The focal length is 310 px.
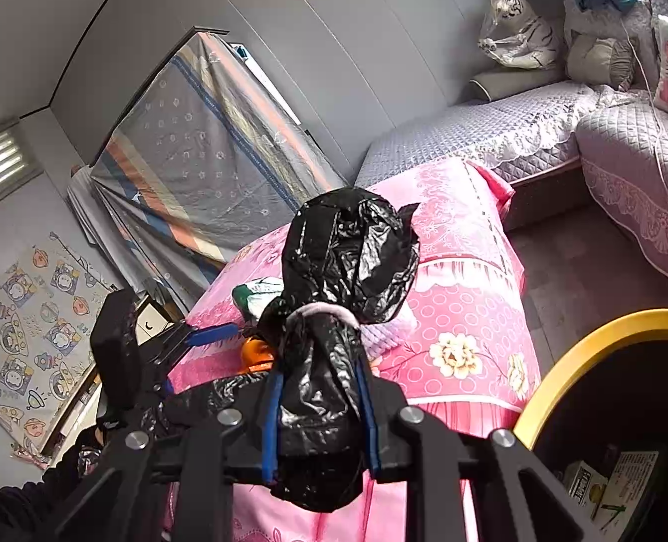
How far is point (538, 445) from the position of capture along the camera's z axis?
0.17 m

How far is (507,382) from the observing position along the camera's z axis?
236 mm

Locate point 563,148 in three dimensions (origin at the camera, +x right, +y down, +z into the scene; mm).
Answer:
(801, -433, 781)

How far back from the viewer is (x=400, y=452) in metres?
0.07

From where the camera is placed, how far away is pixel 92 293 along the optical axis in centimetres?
206.7

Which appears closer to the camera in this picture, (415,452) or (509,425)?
(415,452)

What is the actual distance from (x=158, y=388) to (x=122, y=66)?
2.85 meters

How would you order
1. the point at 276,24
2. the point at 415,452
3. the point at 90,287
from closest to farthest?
the point at 415,452
the point at 276,24
the point at 90,287

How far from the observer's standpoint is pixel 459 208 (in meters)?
0.44

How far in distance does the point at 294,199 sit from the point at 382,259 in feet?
5.27

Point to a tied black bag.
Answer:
[348,263]

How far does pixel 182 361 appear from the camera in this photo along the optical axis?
1.794 feet

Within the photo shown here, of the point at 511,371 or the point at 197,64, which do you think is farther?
the point at 197,64

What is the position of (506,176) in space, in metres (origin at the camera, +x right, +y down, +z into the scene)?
(0.604, -0.334, 0.914)

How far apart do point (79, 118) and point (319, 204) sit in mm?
3508

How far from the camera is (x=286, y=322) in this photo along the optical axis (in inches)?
4.49

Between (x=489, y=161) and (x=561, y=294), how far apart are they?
0.51m

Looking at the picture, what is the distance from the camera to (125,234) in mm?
2027
